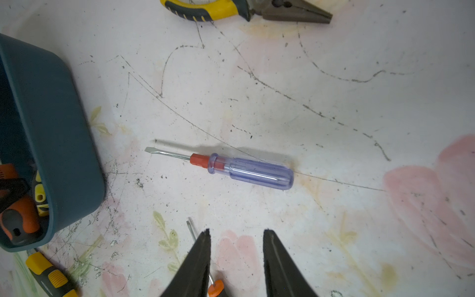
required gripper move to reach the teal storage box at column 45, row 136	211 millimetres to the left, then 14 millimetres up, then 103 millimetres forward
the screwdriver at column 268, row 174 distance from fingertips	67 millimetres
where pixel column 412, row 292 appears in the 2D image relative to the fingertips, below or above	below
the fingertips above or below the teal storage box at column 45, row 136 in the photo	below
